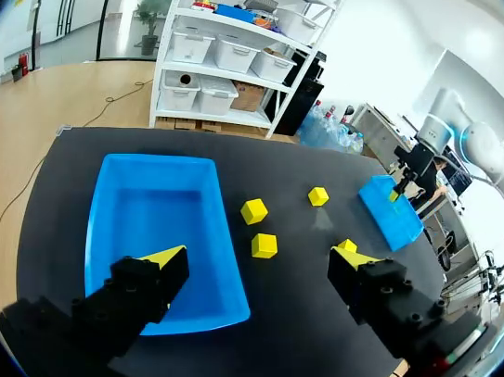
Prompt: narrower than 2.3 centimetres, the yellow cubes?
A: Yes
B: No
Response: B

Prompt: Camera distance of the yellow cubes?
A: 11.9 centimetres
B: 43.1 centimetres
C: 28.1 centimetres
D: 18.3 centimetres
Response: C

